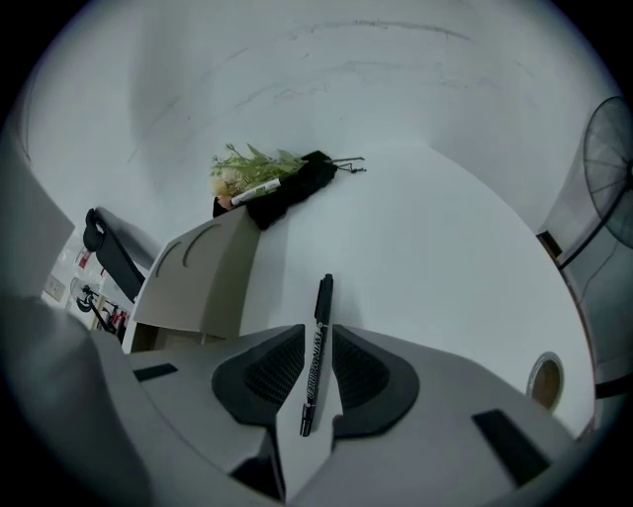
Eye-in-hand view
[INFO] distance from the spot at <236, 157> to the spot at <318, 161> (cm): 18
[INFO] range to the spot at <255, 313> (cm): 17
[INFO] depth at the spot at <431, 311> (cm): 12
